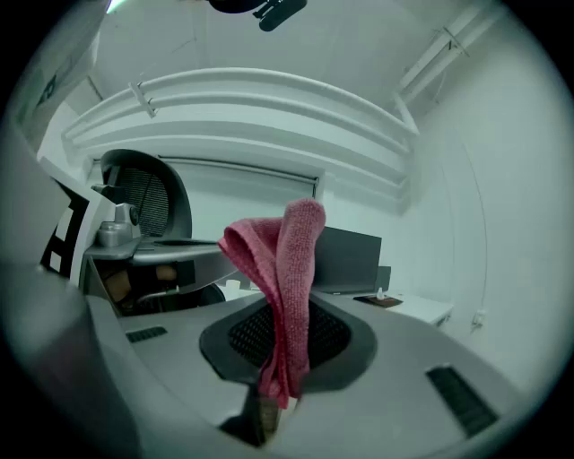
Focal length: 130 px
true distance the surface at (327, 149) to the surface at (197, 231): 53.3 inches
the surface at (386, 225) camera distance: 45.6 inches
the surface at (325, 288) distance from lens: 26.1 inches
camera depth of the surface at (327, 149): 41.4 inches
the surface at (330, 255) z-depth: 26.3 inches
